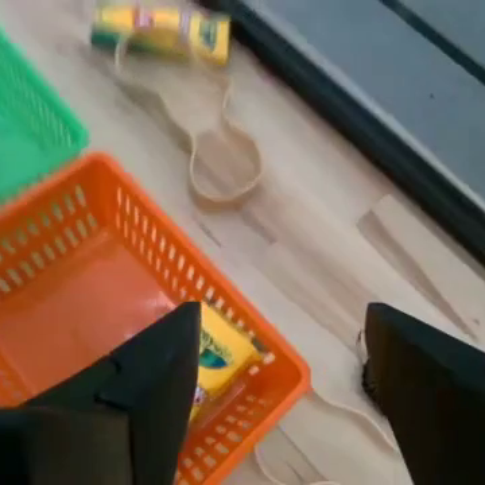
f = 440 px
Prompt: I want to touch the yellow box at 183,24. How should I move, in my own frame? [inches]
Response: left: 2.1, up: 3.7 and forward: 9.7

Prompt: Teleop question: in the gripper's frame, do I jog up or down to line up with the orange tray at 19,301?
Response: down

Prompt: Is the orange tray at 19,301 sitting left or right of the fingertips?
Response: left

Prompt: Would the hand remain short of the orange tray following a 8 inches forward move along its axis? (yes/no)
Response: no

